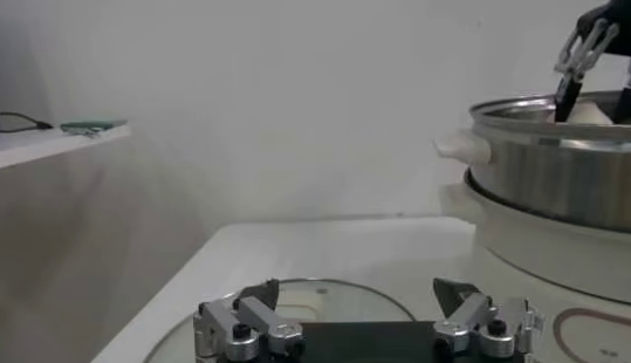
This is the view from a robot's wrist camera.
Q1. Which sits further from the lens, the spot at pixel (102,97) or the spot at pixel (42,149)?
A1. spot at pixel (102,97)

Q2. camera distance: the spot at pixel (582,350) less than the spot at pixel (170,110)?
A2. Yes

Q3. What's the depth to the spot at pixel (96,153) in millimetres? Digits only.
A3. 781

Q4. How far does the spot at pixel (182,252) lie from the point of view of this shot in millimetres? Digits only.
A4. 814

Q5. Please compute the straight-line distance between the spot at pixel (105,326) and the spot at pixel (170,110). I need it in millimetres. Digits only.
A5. 541

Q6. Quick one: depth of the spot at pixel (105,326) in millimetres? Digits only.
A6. 902

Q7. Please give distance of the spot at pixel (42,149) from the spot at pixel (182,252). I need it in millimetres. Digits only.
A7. 375

